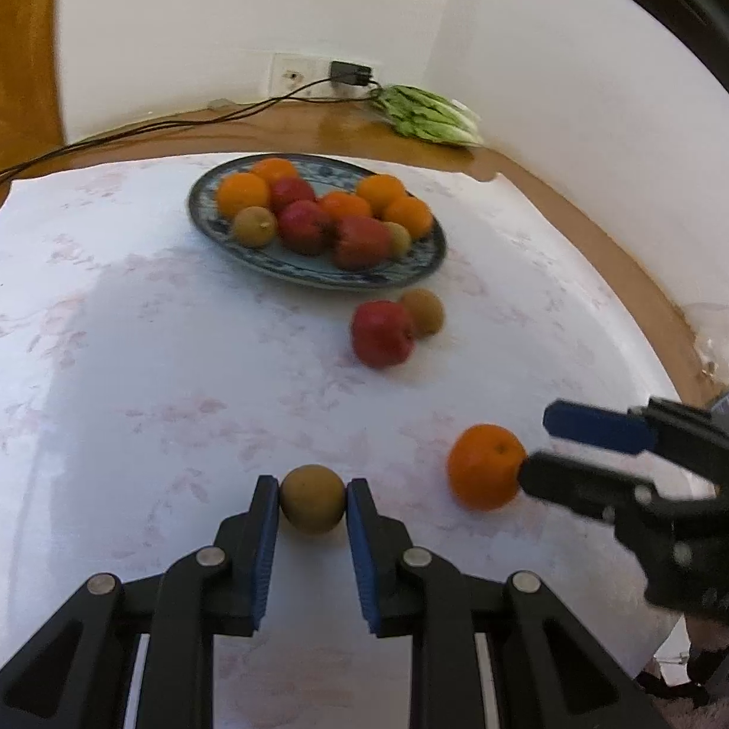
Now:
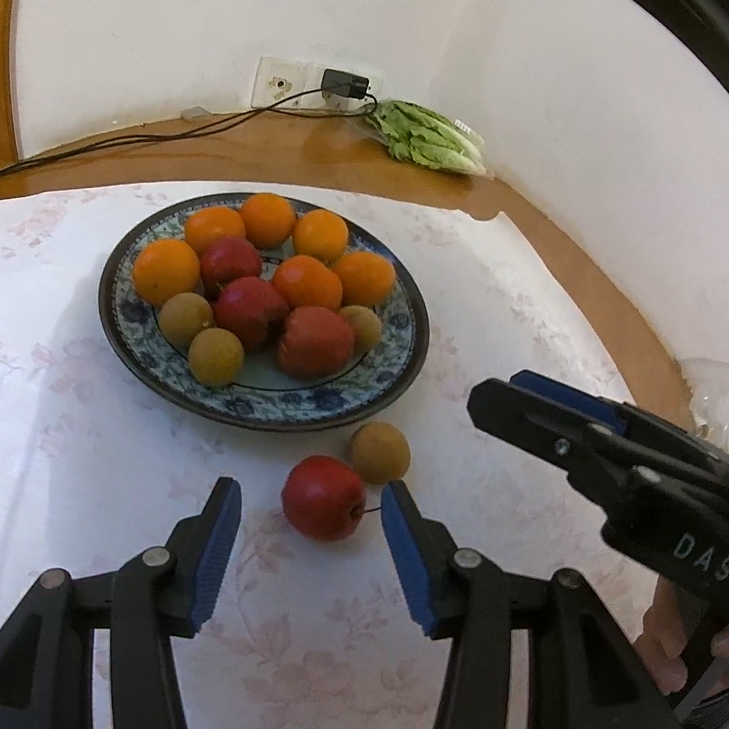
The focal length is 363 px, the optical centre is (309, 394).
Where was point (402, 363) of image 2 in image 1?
[429, 260]
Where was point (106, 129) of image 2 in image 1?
[143, 118]
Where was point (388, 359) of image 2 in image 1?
[417, 259]
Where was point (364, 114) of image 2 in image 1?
[370, 98]
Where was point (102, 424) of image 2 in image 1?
[197, 298]
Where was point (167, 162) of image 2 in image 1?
[207, 141]
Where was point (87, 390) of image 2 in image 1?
[180, 278]
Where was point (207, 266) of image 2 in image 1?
[275, 195]
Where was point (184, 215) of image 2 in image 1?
[242, 167]
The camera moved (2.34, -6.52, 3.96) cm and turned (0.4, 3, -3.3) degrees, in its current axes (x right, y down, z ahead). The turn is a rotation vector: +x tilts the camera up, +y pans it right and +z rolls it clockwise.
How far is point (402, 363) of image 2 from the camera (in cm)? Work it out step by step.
In image 1: (429, 260)
Lens distortion: too large to triangulate
Depth by eye ≈ 17.8 cm
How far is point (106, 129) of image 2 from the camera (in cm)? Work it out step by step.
In image 1: (143, 118)
Lens distortion: too large to triangulate
Depth by eye ≈ 30.8 cm
